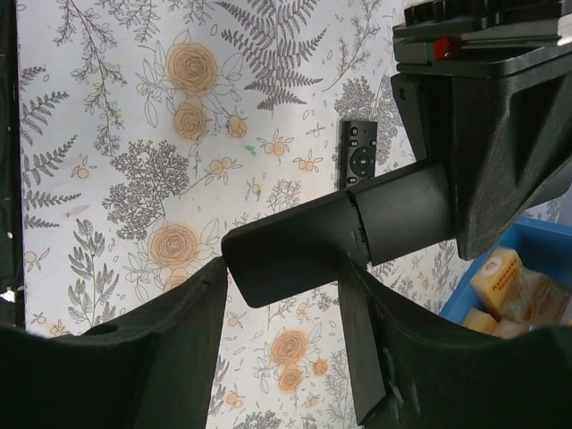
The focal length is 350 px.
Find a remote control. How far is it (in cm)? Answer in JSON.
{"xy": [358, 133], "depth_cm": 34.2}
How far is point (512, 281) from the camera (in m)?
0.464
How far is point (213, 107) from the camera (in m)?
0.291
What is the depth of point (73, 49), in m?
0.242
